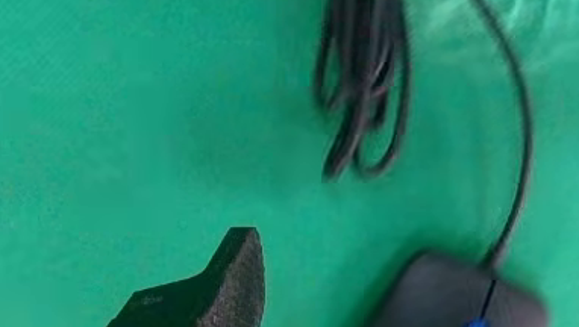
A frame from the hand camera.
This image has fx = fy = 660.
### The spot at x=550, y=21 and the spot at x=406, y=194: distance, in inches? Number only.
2.6

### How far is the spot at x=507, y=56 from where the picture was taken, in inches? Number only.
7.4

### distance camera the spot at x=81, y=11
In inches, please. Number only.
7.5

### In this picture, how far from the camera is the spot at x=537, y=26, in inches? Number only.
7.4

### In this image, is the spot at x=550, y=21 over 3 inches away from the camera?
Yes.

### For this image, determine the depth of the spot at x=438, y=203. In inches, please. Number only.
7.8

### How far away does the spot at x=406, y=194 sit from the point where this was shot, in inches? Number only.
7.8

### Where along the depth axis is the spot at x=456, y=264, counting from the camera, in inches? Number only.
7.5

